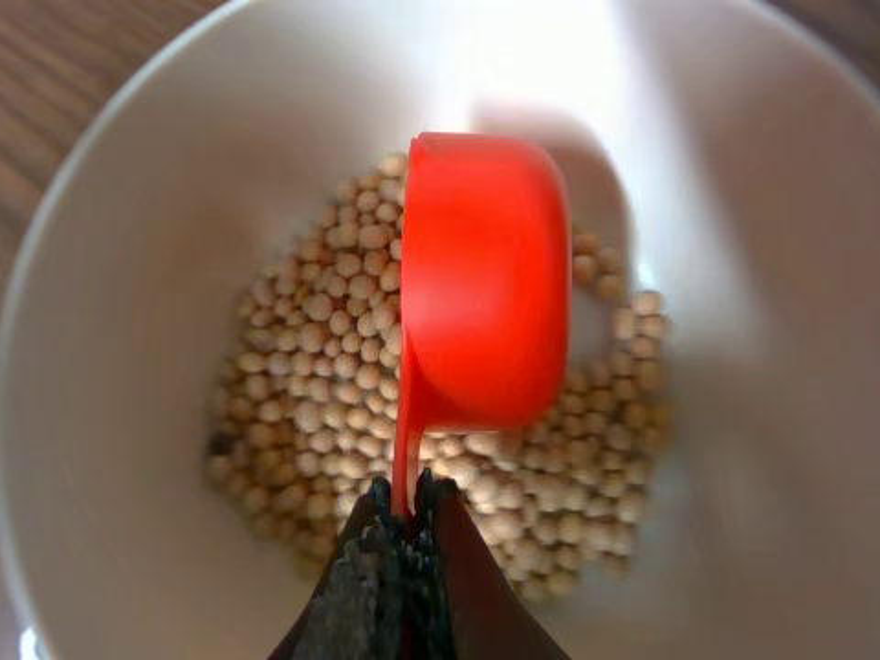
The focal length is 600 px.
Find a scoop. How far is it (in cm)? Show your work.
Location: (488, 235)
Endpoints: (402, 323), (567, 330)
Size in pixels = √((567 − 402)² + (330 − 323)²) = 165 px
Physical size ≈ 2.9 cm
Distance = focal length × physical size / size in pixels = 600 × 2.9 / 165 = 10.5 cm
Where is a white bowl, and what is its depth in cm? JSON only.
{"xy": [772, 198], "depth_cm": 11.5}
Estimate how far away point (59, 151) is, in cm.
23.3
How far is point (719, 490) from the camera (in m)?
0.135
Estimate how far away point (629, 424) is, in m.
0.149
